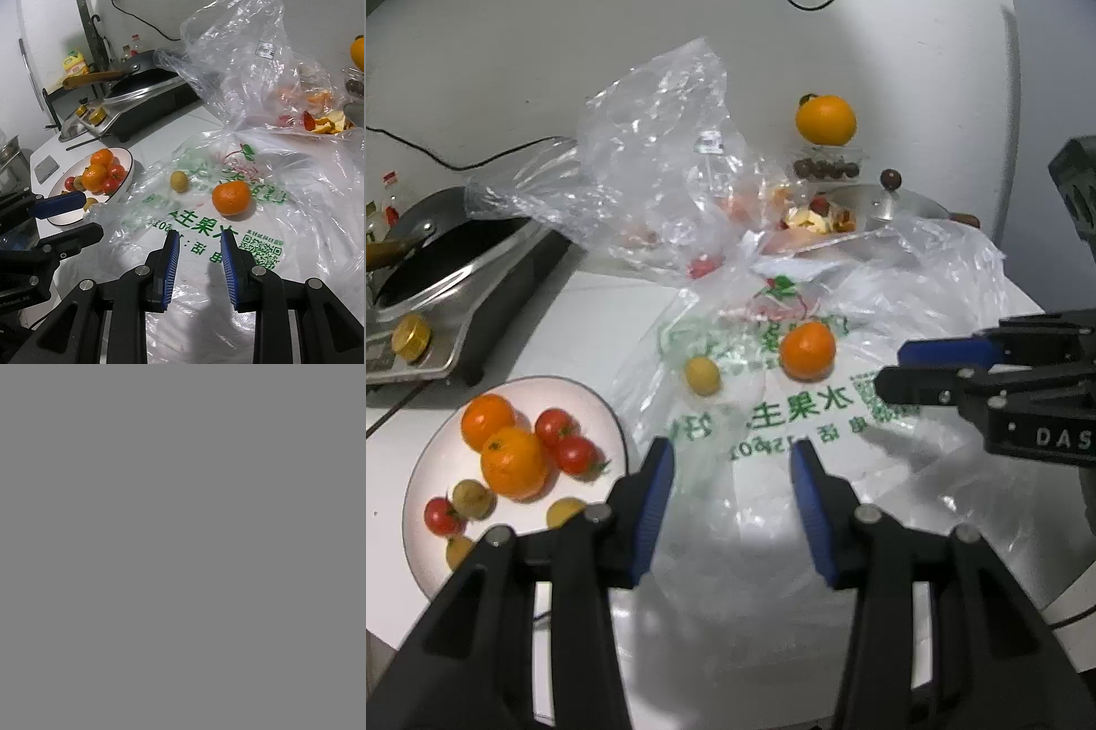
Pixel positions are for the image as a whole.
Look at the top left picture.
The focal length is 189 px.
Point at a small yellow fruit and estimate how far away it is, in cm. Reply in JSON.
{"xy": [179, 181], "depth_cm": 23.5}
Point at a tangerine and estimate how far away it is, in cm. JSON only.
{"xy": [230, 198], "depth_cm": 18.3}
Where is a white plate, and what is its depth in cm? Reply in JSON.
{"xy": [129, 165], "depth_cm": 27.2}
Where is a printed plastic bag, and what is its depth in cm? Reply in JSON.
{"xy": [263, 230], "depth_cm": 18.4}
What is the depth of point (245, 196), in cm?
18.4
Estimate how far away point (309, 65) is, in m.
0.27
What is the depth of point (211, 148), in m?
0.24
